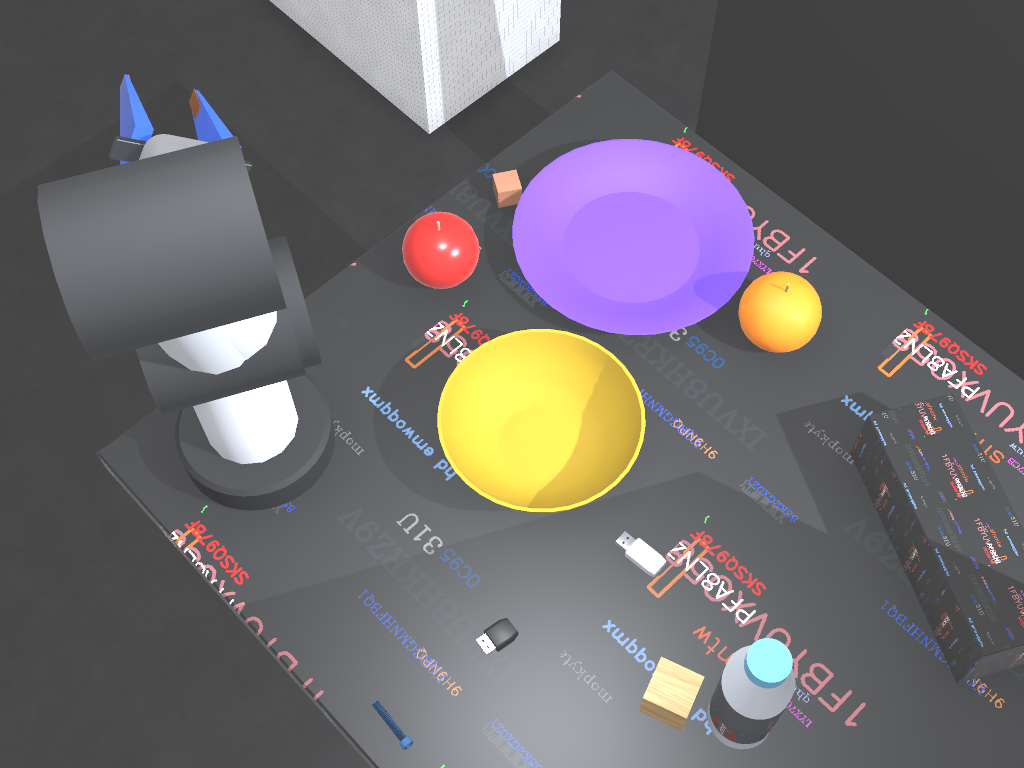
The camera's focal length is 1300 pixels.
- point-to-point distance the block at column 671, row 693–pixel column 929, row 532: 23 centimetres
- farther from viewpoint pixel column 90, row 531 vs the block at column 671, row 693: Pixel column 90, row 531
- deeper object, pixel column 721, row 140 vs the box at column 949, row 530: Pixel column 721, row 140
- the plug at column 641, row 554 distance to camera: 103 centimetres
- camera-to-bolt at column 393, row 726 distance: 96 centimetres
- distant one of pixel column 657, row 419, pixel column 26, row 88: Pixel column 26, row 88
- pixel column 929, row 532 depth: 97 centimetres
